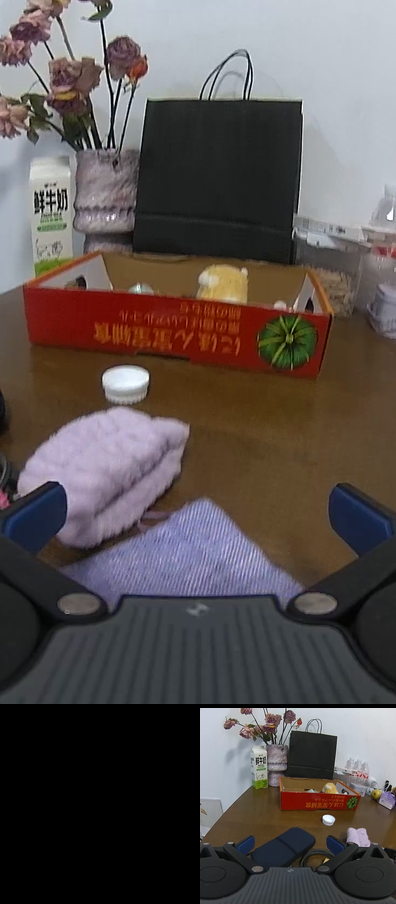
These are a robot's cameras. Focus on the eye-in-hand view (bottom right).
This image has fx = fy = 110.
Seen from the camera, the dark blue case near (285,849) lies at a depth of 0.204 m.
Measured point to point, the dark blue case near (285,849) and the milk carton near (259,768) are 0.463 m apart.
Measured in 3D, the distance from the yellow plush toy near (330,788) to the red box near (319,801) is 0.094 m.
For the black paper bag near (312,756) versus the white cap near (328,820), the deeper object is the black paper bag.
Between the red box near (319,801) and the milk carton near (259,768), the one that lies farther from the camera is the milk carton.
The yellow plush toy near (330,788) has a depth from the camera of 0.445 m.
The spot at pixel (387,809) has a depth from the camera of 0.505 m.
